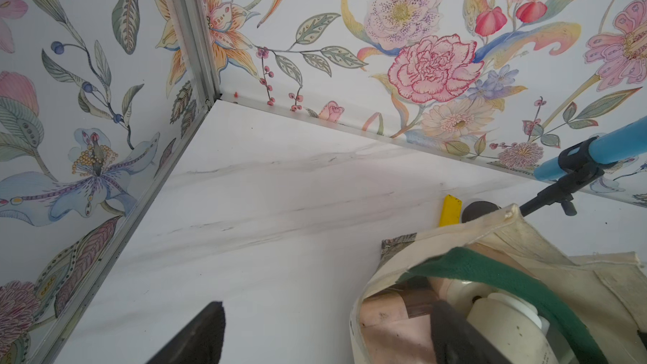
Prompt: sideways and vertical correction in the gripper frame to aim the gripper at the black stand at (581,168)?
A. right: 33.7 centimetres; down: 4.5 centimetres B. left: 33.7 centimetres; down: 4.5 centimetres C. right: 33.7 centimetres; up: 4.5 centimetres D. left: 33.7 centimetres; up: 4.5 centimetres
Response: A. right: 33.7 centimetres; down: 4.5 centimetres

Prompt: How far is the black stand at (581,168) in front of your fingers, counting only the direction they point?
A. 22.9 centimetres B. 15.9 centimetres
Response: A. 22.9 centimetres

